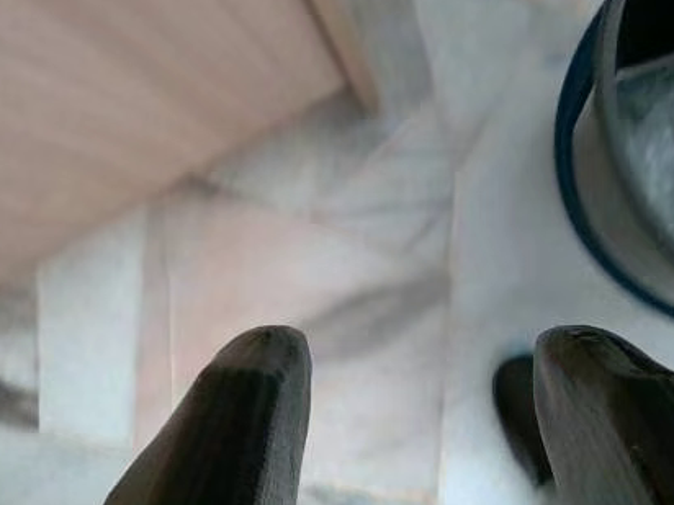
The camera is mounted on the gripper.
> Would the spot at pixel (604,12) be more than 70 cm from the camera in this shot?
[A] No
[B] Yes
A
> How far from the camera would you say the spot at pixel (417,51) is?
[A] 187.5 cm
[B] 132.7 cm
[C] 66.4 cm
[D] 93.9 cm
C
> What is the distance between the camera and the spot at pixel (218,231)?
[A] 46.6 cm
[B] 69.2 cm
B
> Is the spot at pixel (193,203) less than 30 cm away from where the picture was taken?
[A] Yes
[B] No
B
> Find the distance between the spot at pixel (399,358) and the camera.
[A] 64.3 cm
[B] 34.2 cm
A
